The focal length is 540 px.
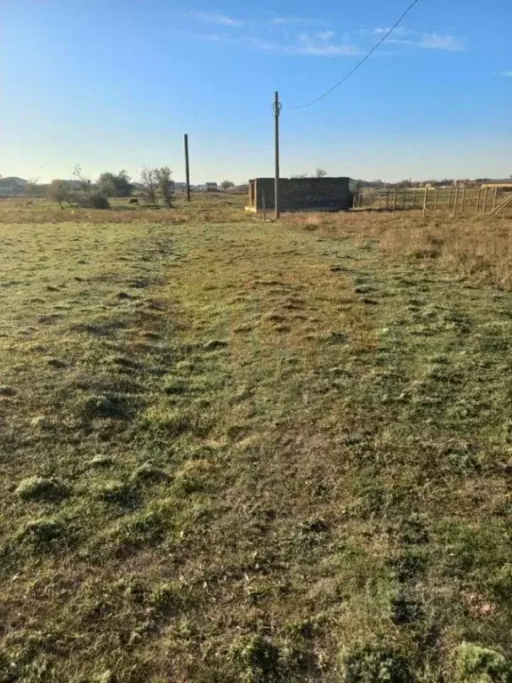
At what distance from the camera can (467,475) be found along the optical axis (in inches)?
138

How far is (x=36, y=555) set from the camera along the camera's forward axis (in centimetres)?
275

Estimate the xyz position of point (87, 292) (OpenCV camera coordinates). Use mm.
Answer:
(-3050, -893, 9703)

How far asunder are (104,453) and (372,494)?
6.24 feet

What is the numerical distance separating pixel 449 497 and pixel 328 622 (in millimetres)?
1306

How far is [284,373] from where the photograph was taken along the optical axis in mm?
5531

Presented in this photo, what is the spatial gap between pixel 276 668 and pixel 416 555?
0.98 meters

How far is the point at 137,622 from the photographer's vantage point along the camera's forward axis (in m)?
2.31

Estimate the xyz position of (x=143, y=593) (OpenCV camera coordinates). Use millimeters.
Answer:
(-520, 1166, 2479)

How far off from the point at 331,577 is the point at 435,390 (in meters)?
2.76

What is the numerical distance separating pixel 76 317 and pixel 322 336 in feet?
11.8

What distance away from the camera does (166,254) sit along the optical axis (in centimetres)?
1541

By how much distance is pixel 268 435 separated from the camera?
164 inches

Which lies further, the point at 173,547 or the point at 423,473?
the point at 423,473

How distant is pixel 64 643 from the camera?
220cm

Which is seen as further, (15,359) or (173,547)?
(15,359)

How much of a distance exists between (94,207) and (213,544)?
51751 millimetres

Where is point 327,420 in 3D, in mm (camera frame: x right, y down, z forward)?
(585, 643, 4379)

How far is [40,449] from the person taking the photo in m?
3.87

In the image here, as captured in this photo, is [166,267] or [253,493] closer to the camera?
[253,493]

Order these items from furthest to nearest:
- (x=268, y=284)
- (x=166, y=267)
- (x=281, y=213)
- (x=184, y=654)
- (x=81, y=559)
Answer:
(x=281, y=213) → (x=166, y=267) → (x=268, y=284) → (x=81, y=559) → (x=184, y=654)

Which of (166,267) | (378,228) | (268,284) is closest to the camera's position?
(268,284)

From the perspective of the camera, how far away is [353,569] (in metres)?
2.63
